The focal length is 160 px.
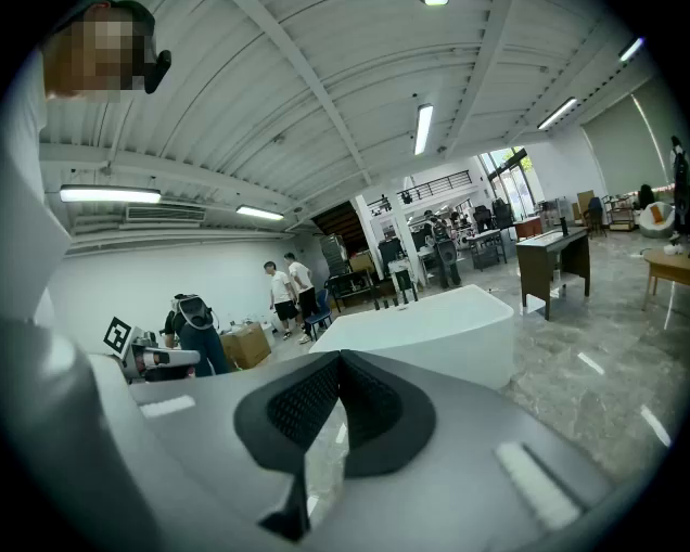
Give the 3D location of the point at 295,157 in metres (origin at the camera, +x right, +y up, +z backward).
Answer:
(-0.735, 1.771, -2.080)

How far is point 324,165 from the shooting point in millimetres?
2538

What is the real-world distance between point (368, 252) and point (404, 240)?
1.014m

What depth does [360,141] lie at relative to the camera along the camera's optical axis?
2.161m

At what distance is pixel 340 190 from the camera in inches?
147.77

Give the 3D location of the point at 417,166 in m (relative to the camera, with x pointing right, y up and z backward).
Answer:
(1.682, 2.527, -3.205)

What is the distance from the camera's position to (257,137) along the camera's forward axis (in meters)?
1.424

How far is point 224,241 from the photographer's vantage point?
10.553 feet

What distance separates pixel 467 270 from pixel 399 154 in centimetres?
298.3

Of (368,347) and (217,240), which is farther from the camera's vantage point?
(217,240)

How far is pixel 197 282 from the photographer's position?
8.613ft

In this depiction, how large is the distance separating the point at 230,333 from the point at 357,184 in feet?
13.374

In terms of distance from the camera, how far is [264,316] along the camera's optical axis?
392.6 cm

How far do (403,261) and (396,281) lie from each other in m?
0.428

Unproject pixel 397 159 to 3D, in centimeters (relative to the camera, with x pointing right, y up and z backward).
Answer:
(114.8, 250.1, -301.8)

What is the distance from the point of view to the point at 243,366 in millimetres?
2321

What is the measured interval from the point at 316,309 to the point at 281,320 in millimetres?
946

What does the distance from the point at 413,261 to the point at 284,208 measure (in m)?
3.231

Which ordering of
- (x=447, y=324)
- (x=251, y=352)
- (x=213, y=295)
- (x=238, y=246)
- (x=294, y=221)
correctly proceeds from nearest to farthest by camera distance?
1. (x=447, y=324)
2. (x=251, y=352)
3. (x=213, y=295)
4. (x=238, y=246)
5. (x=294, y=221)

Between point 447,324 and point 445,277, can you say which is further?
point 445,277

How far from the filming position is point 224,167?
5.365 feet

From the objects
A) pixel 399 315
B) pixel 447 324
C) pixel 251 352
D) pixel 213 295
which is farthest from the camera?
pixel 213 295

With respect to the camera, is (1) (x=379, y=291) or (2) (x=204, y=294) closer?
(2) (x=204, y=294)
